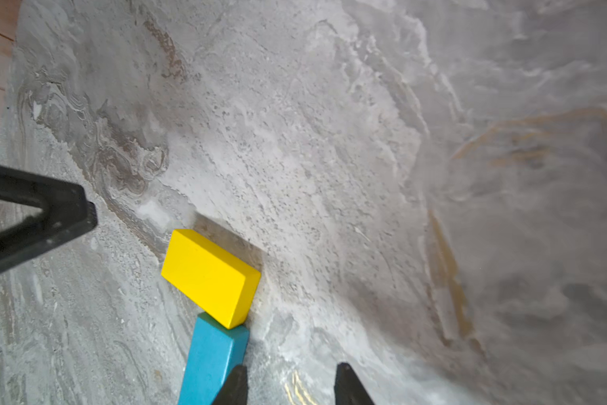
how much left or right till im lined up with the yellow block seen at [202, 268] Left by 2.1 in.
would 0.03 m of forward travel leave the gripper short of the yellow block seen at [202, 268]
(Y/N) Y.
